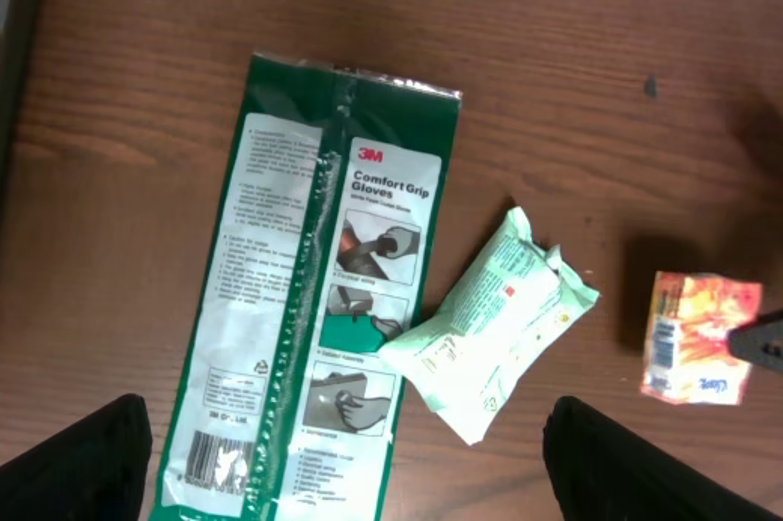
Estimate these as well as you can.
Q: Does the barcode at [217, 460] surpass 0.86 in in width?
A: yes
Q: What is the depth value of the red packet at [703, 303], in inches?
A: around 10.7 in
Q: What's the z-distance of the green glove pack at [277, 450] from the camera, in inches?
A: around 11.1 in
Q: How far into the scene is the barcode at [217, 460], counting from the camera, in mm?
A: around 278 mm
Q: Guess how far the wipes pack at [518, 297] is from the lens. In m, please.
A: around 0.286 m
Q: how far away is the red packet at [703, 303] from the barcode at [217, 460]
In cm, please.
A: around 28.9 cm
